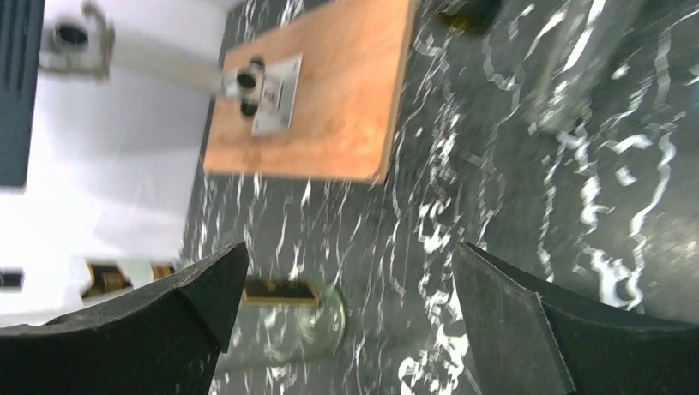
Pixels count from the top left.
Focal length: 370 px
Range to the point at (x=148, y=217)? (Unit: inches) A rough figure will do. 29 inches, roughly.
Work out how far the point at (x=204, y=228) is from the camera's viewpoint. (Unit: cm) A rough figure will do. It's 66 centimetres away.
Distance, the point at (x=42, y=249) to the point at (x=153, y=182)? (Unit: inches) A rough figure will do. Roughly 8 inches.
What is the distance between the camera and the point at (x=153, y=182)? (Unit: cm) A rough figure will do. It's about 73 centimetres away.
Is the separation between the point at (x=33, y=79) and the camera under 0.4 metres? yes
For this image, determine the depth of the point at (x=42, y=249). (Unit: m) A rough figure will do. Approximately 0.63 metres.
